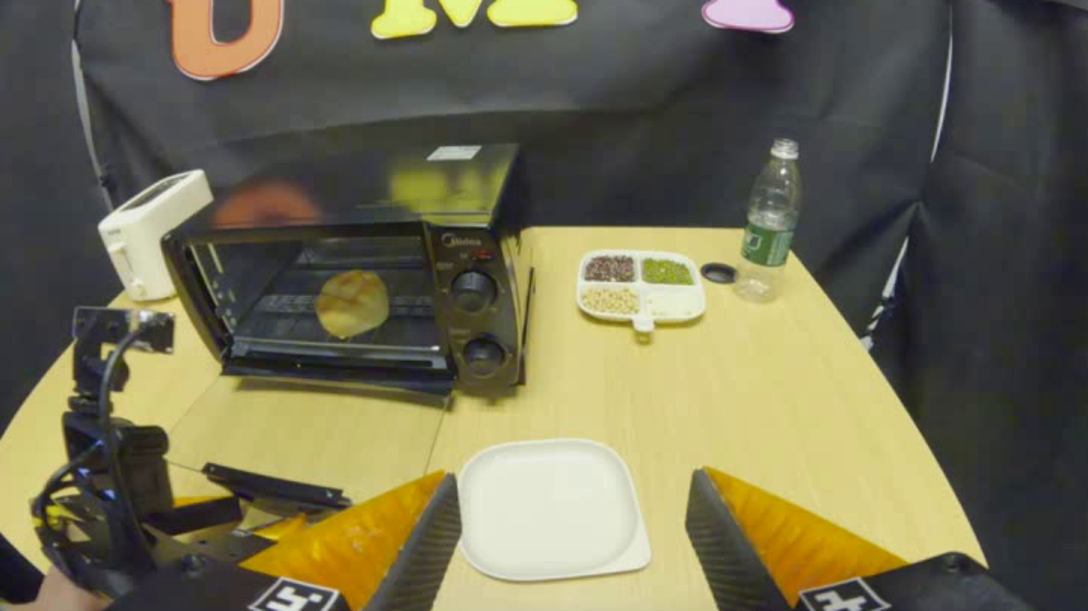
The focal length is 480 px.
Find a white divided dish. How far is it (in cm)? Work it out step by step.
Location: (664, 300)
Opposite edges: (577, 288), (705, 294)
Span in pixels = √((705 - 577)² + (294 - 288)²) = 128 px
Real span ≈ 15.5 cm
Distance = focal length × real span / span in pixels = 480 × 15.5 / 128 = 58.1 cm
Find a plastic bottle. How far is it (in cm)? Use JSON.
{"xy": [779, 183], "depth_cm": 48.6}
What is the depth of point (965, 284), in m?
0.684
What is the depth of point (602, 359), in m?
0.497
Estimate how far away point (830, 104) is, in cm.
71.4
